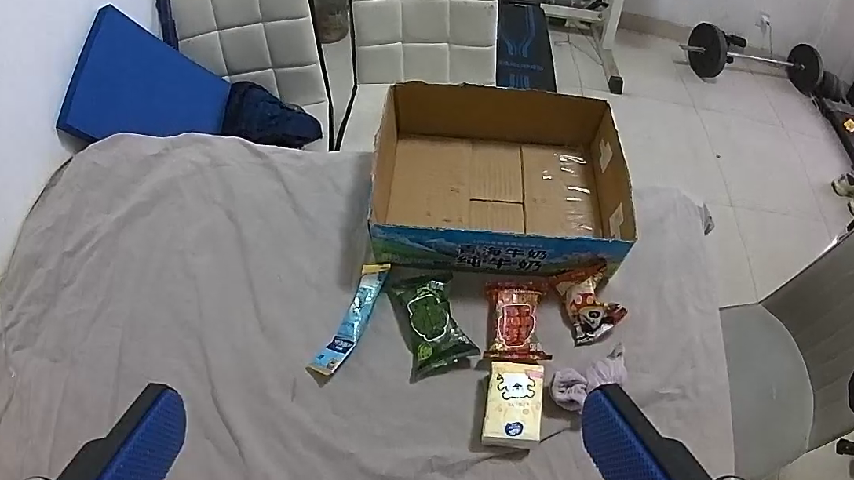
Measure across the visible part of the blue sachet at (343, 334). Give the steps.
Actual size ≈ 16.5 cm
Opposite edges: (319, 377), (384, 264)
Apparent size = √((384 - 319)² + (377 - 264)²) = 130 px
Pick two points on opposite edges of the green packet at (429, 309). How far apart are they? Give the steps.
Actual size ≈ 11.8 cm
Opposite edges: (421, 276), (446, 369)
Apparent size = √((446 - 421)² + (369 - 276)²) = 96 px
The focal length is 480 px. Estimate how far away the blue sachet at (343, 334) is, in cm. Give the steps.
Depth = focal length · actual size / apparent size = 480 · 16.5 / 130 = 60.9 cm
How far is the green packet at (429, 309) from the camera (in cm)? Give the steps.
Depth = focal length · actual size / apparent size = 480 · 11.8 / 96 = 59.0 cm
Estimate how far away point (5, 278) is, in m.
0.627
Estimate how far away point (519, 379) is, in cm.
50.1
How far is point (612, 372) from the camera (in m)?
0.497
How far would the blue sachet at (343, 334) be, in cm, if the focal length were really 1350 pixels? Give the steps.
Depth = focal length · actual size / apparent size = 1350 · 16.5 / 130 = 171.3 cm
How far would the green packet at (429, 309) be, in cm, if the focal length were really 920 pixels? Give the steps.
Depth = focal length · actual size / apparent size = 920 · 11.8 / 96 = 113.1 cm
